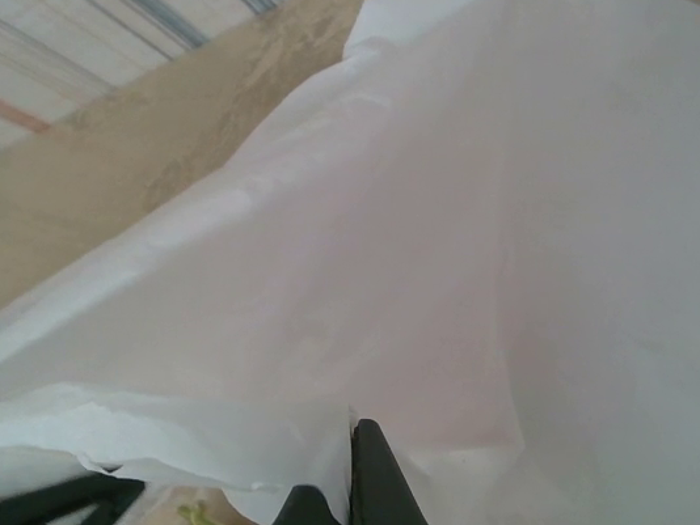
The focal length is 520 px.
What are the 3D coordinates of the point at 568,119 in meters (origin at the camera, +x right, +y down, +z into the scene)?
(0.121, -0.079, 0.287)

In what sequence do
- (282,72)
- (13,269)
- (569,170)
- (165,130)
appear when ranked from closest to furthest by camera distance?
1. (569,170)
2. (282,72)
3. (165,130)
4. (13,269)

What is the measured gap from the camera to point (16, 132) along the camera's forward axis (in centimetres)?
62.8

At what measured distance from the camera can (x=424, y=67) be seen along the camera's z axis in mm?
292

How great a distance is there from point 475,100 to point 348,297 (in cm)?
13.5

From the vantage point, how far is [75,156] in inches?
22.31

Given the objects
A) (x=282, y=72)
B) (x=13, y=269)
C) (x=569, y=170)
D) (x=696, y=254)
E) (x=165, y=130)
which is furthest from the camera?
(x=13, y=269)

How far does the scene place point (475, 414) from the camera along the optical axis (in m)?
0.277

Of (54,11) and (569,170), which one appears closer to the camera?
(569,170)

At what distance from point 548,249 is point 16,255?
582 mm

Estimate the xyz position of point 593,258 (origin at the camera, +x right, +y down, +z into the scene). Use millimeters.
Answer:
(126, -2, 269)

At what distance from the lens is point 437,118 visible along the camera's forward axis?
0.297m

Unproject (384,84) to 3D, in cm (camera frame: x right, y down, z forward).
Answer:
(2.0, -10.1, 29.6)

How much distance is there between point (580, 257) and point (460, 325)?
2.86 inches

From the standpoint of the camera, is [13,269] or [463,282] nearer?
[463,282]

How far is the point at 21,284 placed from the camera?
22.37 inches

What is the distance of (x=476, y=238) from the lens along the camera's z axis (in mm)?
298

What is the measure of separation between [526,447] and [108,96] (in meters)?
0.536

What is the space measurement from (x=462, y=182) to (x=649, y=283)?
0.111 metres

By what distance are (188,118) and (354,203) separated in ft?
0.824

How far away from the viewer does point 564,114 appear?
28.8 centimetres

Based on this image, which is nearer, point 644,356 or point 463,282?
point 644,356

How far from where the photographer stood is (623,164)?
27.3 centimetres
